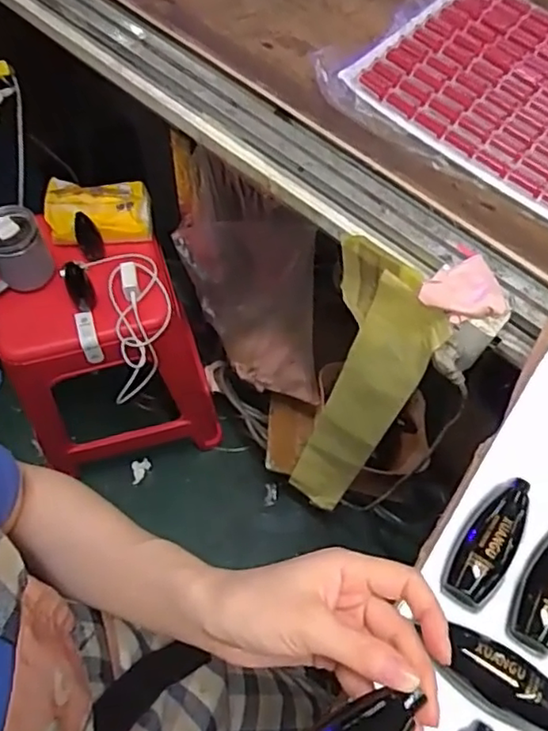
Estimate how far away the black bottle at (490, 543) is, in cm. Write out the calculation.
Endpoints: (520, 478), (457, 602)
Actual size ≈ 10.0 cm
Size in pixels = √((520 − 457)² + (602 − 478)²) = 139 px
Focal length ≈ 620 px
Depth = focal length × actual size ÷ size in pixels = 620 × 10.0 ÷ 139 = 44.6 cm
